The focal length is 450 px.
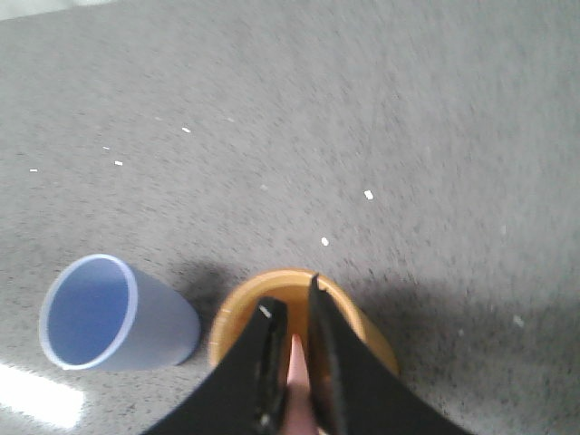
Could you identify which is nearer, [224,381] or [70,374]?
[224,381]

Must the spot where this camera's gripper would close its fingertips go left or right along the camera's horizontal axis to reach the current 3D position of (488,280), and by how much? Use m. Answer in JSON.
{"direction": "right", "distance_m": 0.140}

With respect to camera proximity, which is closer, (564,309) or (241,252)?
(564,309)

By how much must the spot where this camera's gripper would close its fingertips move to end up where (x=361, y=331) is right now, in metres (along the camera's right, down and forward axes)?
(0.032, 0.027, 0.096)

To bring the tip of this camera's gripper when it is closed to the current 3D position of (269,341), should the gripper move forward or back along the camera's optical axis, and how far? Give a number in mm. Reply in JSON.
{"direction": "back", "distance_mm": 28}

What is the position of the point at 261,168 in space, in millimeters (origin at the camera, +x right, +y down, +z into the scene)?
(-25, -38, 434)

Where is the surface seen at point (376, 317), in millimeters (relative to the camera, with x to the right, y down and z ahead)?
(67, 83, 337)

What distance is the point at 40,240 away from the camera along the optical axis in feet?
1.651

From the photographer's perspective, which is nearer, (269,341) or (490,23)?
(269,341)

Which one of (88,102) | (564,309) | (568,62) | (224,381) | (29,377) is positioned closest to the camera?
(224,381)

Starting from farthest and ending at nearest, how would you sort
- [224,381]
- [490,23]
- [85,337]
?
[490,23]
[85,337]
[224,381]

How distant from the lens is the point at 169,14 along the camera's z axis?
58.8cm

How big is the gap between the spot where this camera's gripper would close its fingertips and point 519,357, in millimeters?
240

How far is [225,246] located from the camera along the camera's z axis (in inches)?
16.24

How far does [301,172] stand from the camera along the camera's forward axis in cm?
41.6

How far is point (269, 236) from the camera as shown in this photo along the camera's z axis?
0.399m

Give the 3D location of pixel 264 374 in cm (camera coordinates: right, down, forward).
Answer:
(-0.4, 2.9, 7.8)

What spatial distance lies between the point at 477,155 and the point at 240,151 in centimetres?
22.0

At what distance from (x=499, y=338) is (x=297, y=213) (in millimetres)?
184

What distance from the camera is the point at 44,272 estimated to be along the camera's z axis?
0.481 meters

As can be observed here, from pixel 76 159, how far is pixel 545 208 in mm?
490

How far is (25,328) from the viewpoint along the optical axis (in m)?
0.458

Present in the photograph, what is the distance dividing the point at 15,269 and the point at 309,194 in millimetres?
344

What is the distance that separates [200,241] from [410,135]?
21.5 cm

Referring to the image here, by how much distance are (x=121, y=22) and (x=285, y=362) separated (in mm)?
650

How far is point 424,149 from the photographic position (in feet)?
1.246

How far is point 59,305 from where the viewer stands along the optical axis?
0.321m
